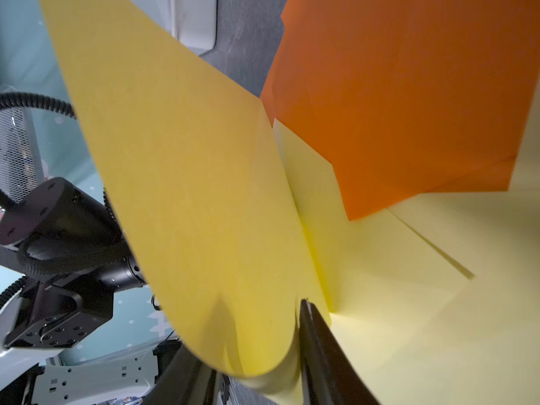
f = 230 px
Question: Figure out the distance from the fingertips to the pale yellow sheet at 499,349. No need to be exact.
Answer: 10 centimetres

Question: What's the left-right separation from the fingertips to the top orange sheet at 400,85? No need to be exact.
Answer: 8 centimetres right

Question: How much does the wrist need to advance for the fingertips to be even with the top orange sheet at 400,85? No need to be exact.
Answer: 7 centimetres

